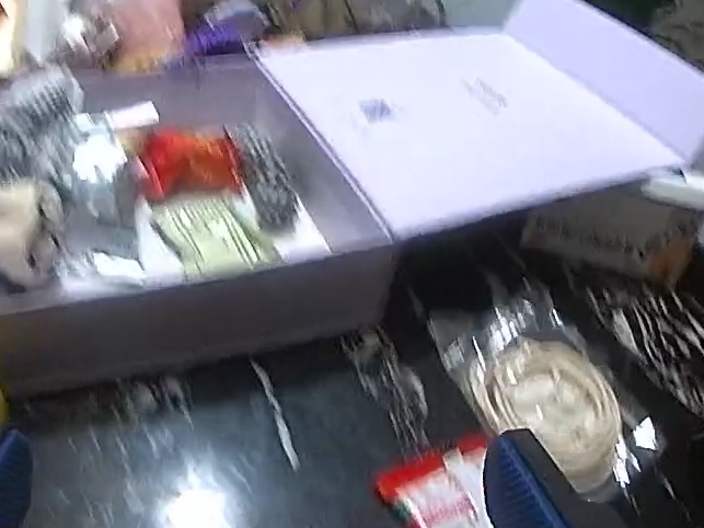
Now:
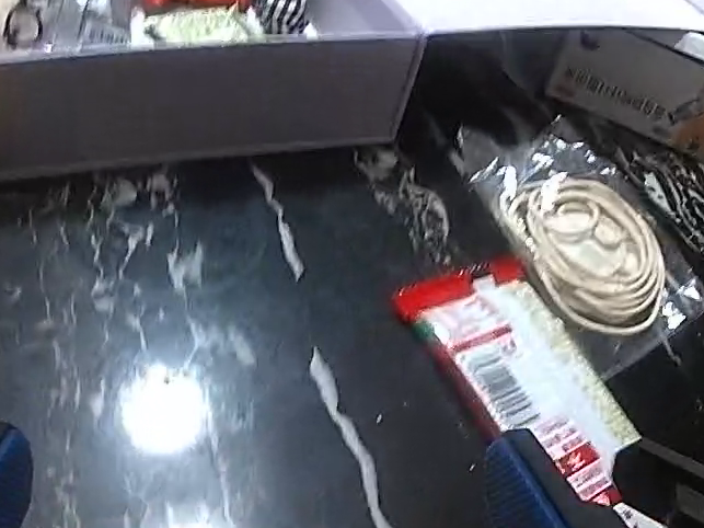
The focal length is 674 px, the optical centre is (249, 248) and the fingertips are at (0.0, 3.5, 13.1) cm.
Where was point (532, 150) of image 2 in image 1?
[503, 317]
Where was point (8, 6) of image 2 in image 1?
[27, 230]
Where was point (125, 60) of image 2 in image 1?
[135, 294]
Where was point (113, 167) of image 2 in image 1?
[132, 371]
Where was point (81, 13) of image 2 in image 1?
[93, 220]
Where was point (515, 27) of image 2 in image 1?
[483, 215]
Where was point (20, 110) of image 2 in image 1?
[47, 333]
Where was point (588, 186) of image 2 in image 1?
[552, 350]
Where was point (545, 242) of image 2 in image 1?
[510, 414]
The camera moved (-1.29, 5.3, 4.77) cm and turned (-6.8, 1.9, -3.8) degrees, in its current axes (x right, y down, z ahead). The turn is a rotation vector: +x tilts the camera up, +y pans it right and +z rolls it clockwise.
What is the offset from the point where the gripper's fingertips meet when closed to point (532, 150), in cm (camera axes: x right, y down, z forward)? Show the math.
Match in image 1: (503, 317)
Lens distortion: too large to triangulate
Depth ≈ 29.1 cm
Right of the camera ≈ 13.1 cm
Down from the camera ≈ -4.5 cm
Offset = (right, down, depth) - fingertips = (13.1, -4.5, 29.1) - (0.0, 3.5, 13.1) = (13.1, -8.0, 16.0) cm
Between the fingers? no
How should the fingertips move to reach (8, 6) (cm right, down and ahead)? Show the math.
Match in image 1: (27, 230)
Lens distortion: too large to triangulate
Depth ≈ 27.1 cm
Right of the camera ≈ -10.7 cm
Down from the camera ≈ -10.7 cm
Offset = (right, down, depth) - fingertips = (-10.7, -10.7, 27.1) - (0.0, 3.5, 13.1) = (-10.7, -14.2, 14.0) cm
Between the fingers? no
